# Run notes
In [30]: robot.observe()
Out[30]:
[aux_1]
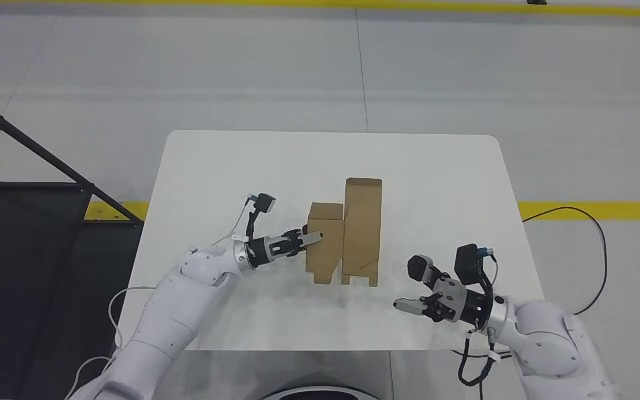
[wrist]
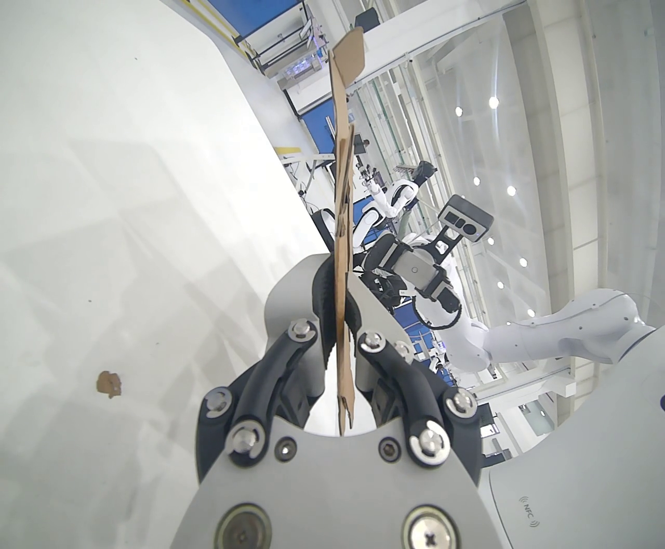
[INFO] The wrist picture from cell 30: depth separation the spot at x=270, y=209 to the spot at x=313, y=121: 175.9 inches
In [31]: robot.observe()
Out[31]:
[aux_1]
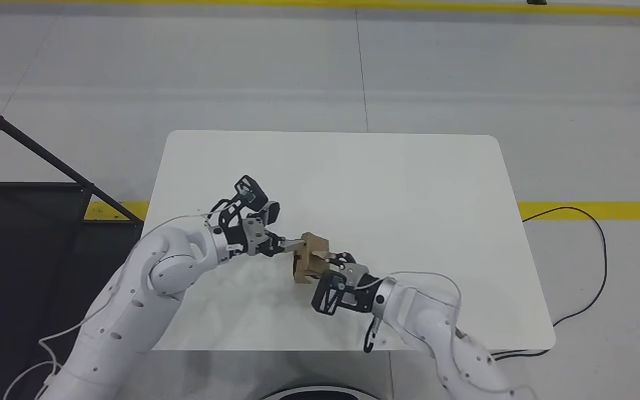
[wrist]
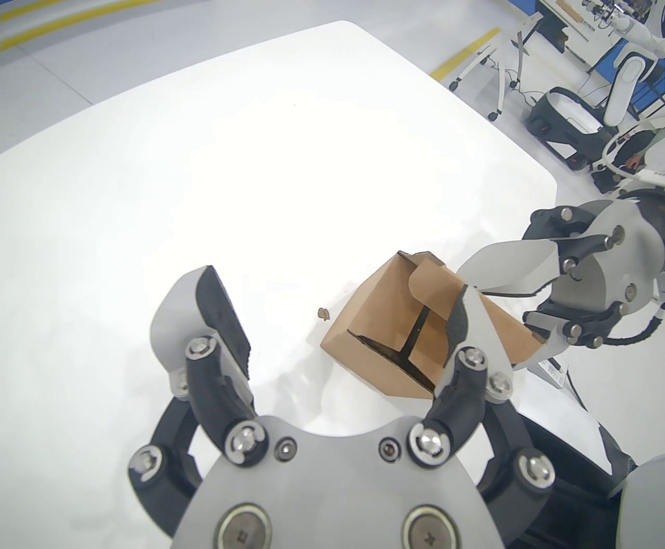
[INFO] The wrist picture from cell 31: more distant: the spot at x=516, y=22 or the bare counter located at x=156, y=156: the spot at x=516, y=22
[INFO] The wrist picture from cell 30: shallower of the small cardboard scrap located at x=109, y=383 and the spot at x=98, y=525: the spot at x=98, y=525
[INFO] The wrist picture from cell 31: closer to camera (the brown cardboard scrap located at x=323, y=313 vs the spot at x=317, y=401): the spot at x=317, y=401
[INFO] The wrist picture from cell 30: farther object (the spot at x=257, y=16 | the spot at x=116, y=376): the spot at x=257, y=16
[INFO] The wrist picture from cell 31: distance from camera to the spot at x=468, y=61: 87.6 inches
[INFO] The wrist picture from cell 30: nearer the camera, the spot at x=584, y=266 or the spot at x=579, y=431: the spot at x=579, y=431
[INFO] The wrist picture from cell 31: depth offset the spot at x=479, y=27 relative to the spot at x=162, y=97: 98.0 inches
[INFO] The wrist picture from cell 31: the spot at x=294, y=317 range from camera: 9.3 inches
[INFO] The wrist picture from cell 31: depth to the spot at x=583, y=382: 45.6 inches
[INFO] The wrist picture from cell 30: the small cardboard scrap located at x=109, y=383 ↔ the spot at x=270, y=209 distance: 13.4 inches
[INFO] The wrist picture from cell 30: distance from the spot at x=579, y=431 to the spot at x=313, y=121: 223.8 inches
